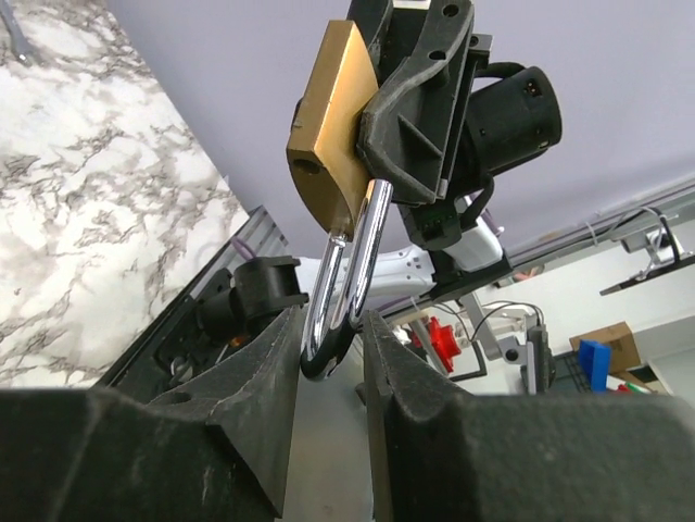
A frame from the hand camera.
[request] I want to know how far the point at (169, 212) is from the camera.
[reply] That's 23.0 in.
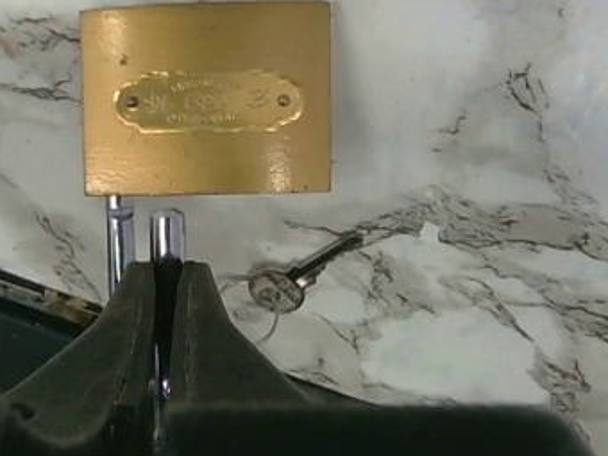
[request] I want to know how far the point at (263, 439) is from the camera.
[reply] That's 1.3 in.
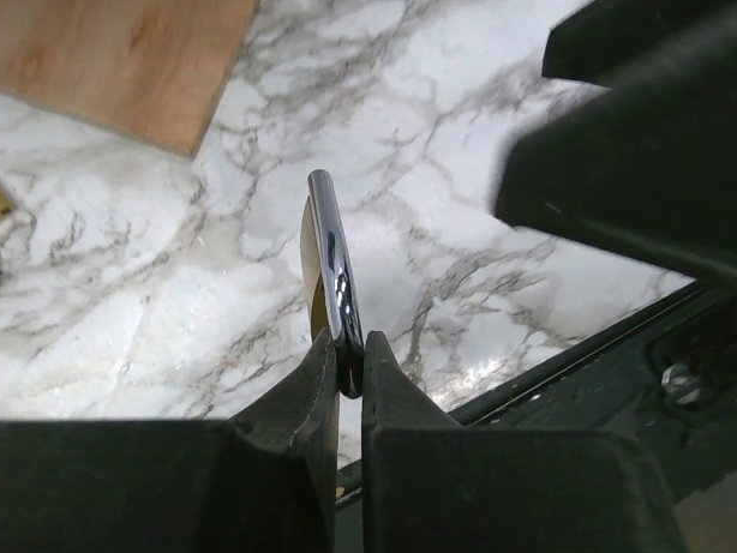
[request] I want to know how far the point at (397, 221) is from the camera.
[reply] That's 13.3 in.
